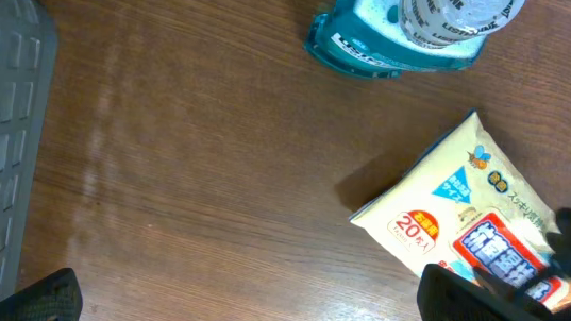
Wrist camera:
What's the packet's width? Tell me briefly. 12.0cm or so.
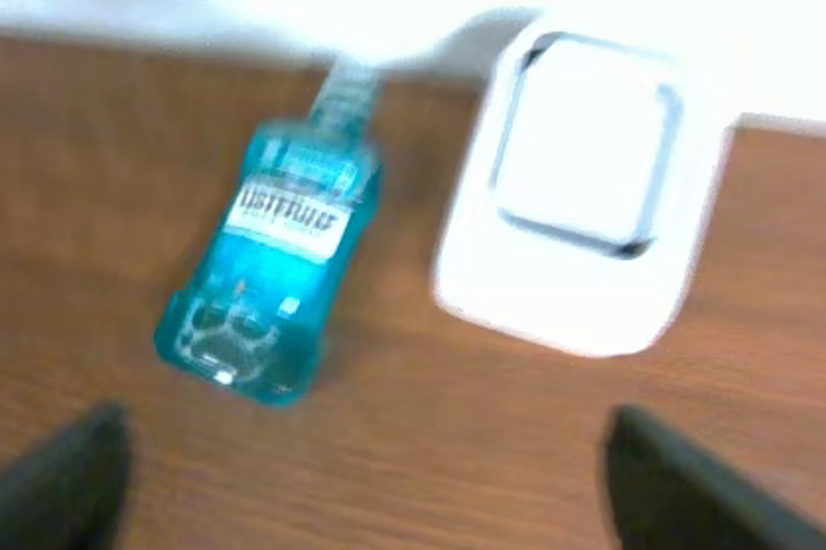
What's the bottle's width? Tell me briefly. 6.5cm or so.
